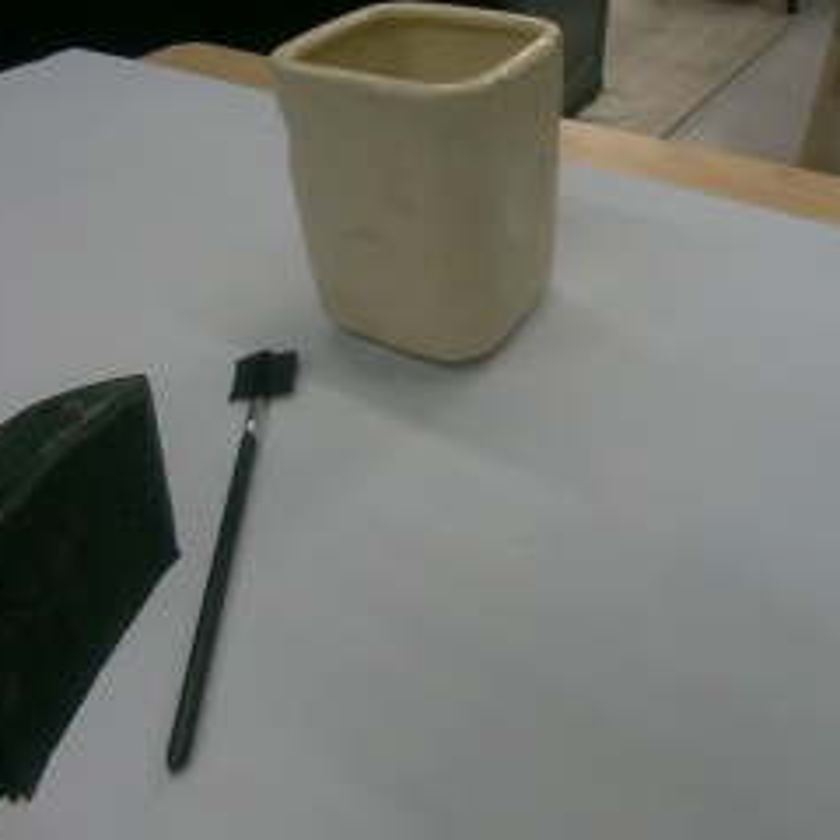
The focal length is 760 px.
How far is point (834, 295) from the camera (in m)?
0.326
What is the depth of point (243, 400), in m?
0.286
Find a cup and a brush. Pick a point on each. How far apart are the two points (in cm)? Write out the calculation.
Cup: pixel (428, 173), depth ≈ 23.8 cm
Brush: pixel (222, 561), depth ≈ 22.9 cm
Difference in the image plane ≈ 13.5 cm
Depth difference = 23.8 - 22.9 = 0.9 cm
Total distance = sqrt(difference in the image plane^2 + depth difference^2) = sqrt(13.5^2 + 0.9^2) = 13.5 cm
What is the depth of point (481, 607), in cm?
21.8
